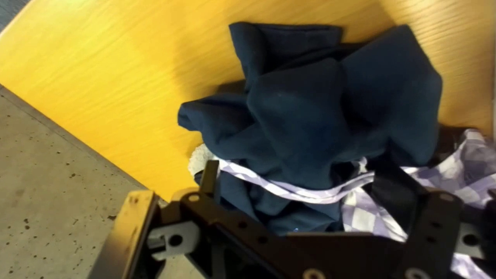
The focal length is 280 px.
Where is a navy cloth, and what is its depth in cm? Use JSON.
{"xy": [334, 85], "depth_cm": 15.1}
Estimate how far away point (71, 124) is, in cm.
31.7
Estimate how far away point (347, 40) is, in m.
0.189
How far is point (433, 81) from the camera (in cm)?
14.3
